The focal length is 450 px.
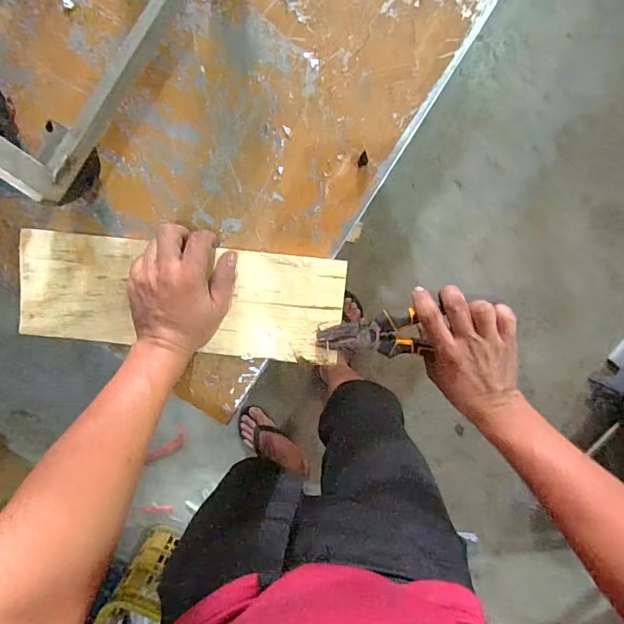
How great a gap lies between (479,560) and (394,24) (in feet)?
4.919

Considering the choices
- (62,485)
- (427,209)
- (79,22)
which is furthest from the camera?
(427,209)

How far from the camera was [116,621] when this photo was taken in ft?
3.845

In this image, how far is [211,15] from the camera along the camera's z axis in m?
0.478

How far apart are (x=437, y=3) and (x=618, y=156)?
43.27 inches

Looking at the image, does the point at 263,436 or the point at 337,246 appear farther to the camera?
the point at 263,436

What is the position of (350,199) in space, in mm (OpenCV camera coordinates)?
(43, -126, 501)

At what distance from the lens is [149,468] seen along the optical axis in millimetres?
1348

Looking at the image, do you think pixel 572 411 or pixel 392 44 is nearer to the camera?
pixel 392 44

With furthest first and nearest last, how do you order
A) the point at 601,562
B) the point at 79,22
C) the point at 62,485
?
the point at 79,22 > the point at 601,562 > the point at 62,485

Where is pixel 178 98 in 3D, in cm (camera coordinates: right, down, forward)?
(-14.6, -23.3, 48.6)

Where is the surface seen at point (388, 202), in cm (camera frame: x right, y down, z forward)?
(21.9, -31.3, 127.0)

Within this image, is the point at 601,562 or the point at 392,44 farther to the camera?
the point at 392,44

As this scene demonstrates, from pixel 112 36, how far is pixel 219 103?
0.443 feet

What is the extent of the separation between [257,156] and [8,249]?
0.993ft

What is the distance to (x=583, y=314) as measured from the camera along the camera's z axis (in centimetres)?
133.0

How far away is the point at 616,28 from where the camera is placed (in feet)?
4.054

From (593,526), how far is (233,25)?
0.593 m

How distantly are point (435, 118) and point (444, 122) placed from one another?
31mm

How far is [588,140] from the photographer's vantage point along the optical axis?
1.265 meters

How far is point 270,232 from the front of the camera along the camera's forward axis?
0.503 meters

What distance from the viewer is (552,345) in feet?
4.425

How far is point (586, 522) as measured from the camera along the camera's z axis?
0.377 metres
